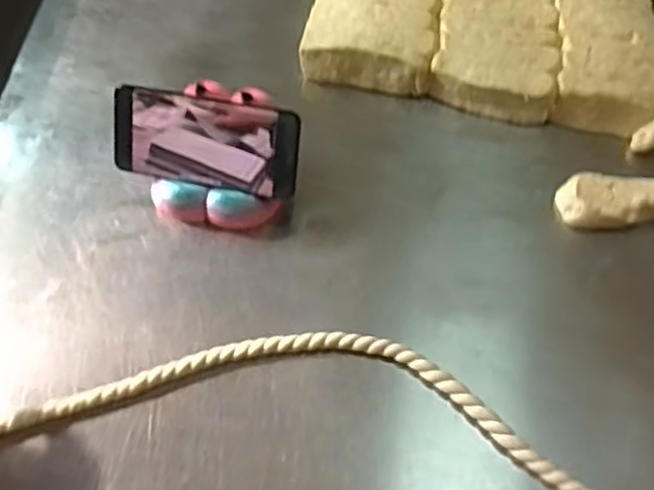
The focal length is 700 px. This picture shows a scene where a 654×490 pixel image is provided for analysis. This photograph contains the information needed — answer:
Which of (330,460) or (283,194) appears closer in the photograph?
(330,460)

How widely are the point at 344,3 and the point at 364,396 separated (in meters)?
0.42

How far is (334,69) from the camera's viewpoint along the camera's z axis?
2.289 ft

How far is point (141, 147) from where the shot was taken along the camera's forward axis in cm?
60.7

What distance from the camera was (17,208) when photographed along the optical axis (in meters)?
0.63

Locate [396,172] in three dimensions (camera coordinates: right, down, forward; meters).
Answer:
(0.067, -0.069, 0.659)

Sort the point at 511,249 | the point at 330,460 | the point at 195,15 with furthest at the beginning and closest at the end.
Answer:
the point at 195,15, the point at 511,249, the point at 330,460

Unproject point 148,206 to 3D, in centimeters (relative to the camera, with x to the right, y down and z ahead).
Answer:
(-15.6, -3.5, 63.1)

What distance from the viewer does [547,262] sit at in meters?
0.60

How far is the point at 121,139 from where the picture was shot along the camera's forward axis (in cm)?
61.0

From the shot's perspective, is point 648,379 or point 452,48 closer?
point 648,379

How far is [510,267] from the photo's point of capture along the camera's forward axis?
60.7 centimetres

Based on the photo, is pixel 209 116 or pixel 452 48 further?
pixel 452 48

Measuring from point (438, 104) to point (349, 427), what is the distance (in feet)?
1.14

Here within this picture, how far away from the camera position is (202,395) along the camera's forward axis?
1.721 feet

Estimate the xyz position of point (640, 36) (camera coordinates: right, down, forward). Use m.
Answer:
(0.318, -0.212, 0.682)

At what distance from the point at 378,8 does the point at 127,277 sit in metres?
0.37

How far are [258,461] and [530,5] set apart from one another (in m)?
0.52

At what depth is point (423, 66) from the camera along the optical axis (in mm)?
677

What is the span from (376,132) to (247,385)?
0.940 ft

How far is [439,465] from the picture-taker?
0.49 metres

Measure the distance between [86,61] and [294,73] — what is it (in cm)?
21.6

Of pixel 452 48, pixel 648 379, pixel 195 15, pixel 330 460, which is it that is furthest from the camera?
pixel 195 15
